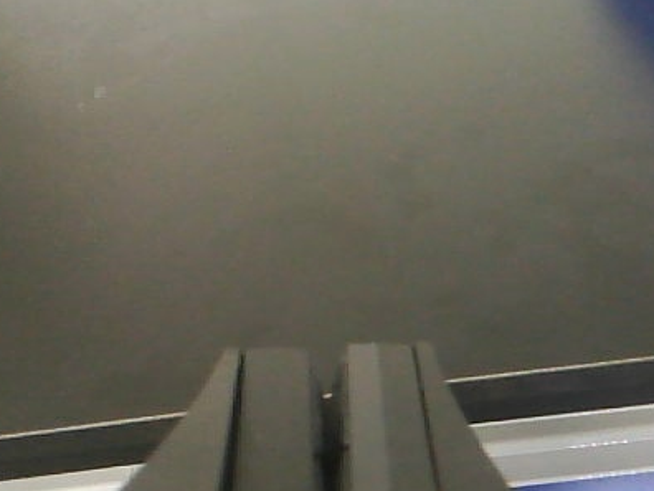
**Question:** The point at column 233, row 195 or the point at column 603, row 265, which one's closer? Reply in plain English.
**Answer:** The point at column 603, row 265, I think.

**Question:** The point at column 489, row 174 or the point at column 479, row 0, which one's closer? Reply in plain English.
**Answer:** The point at column 489, row 174, I think.

**Question:** So is the point at column 103, row 488 further from the camera than 0.7 meters, would you say? True or false?
**Answer:** False.

**Question:** Distance of the point at column 359, row 266 from the lens, in meters? Reply in plain English.
**Answer:** I'd say 0.326 meters.

**Question:** How far apart, point to point, are the point at column 479, row 0 and the point at column 603, row 265, in meters? Reply in plain English.
**Answer:** That's roughly 0.246 meters.

**Question:** Tell me how far into the scene the point at column 413, row 250 sits, measured from the camera. Answer in meters. Reply in plain English.
**Answer:** Approximately 0.328 meters.

**Question:** The point at column 233, row 195 and the point at column 489, row 174: distance, in meters? Reply in plain English.
**Answer:** I get 0.117 meters.

